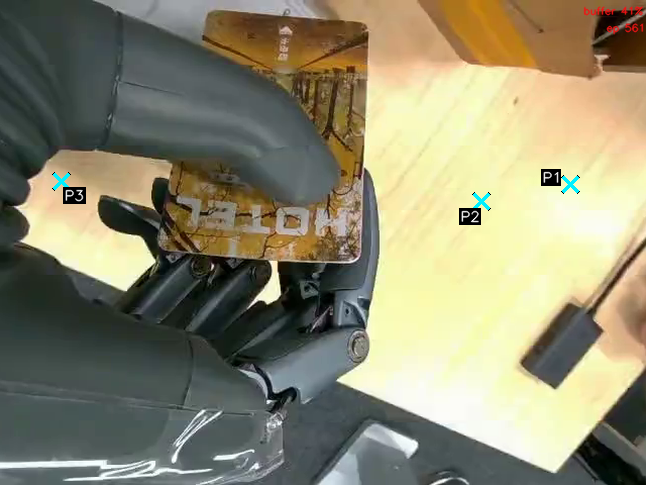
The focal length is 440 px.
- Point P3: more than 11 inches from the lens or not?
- no
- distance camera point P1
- Approximately 12.7 inches.
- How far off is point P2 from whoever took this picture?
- Approximately 11.6 inches.
